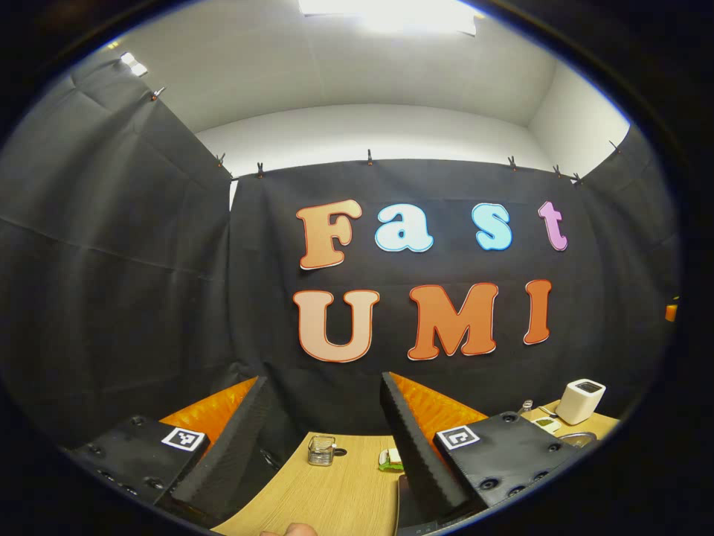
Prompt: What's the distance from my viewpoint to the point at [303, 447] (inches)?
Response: The camera sees the point at [303, 447] at a depth of 25.0 inches.

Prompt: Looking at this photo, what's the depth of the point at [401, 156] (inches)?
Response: Seen from the camera, the point at [401, 156] lies at a depth of 43.9 inches.

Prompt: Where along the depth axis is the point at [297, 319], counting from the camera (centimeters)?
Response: From the viewpoint of this photo, the point at [297, 319] is 89.6 centimeters away.

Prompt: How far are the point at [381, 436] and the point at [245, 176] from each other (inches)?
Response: The distance from the point at [381, 436] to the point at [245, 176] is 62.3 inches.

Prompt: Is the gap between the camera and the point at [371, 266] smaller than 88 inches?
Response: yep

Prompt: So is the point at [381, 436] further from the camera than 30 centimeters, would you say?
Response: yep

